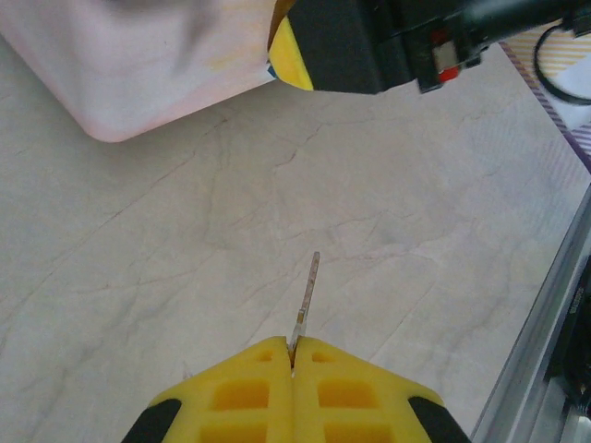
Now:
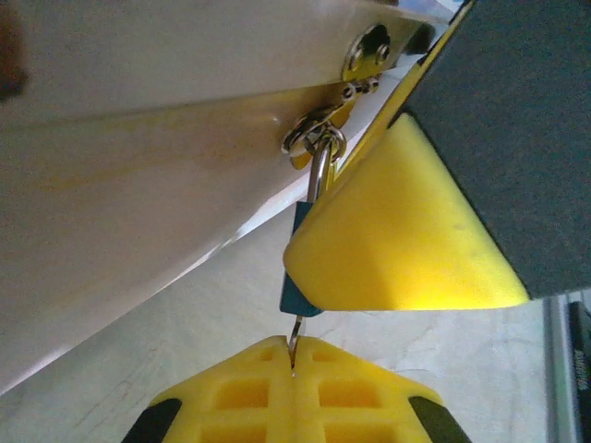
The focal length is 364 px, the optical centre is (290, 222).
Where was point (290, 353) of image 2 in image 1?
on the gripper
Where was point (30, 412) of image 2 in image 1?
[214, 213]
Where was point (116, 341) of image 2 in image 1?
[249, 193]
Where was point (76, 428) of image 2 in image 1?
[232, 225]
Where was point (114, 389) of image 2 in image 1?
[248, 214]
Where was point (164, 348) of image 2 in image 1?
[272, 202]
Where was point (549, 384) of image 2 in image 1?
[540, 301]
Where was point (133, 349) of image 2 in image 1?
[257, 198]
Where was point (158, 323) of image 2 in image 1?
[269, 189]
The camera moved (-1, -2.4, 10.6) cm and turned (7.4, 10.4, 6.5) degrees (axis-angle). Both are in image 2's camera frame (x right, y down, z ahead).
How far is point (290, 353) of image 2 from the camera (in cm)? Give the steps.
Match in image 1: it moves with the camera, so can't triangulate
Depth by eye ≈ 8.1 cm
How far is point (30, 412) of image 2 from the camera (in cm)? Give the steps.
Match in image 1: (214, 213)
Lens distortion: small
Corrected for the turn = (214, 213) rotated by (-7.4, -10.4, -6.5) degrees = (143, 274)
Shift in y = 274 - 412 = -138 px
Pixels from centre = 274 - 222 = 52 px
Depth = (focal length * move down - pixels from centre * move ahead) / shift = (364 * (-2.4) - 52 * 10.6) / (-138) = (-873.6 - 551.2) / (-138) = -1424.8 / (-138) = 10.3 cm
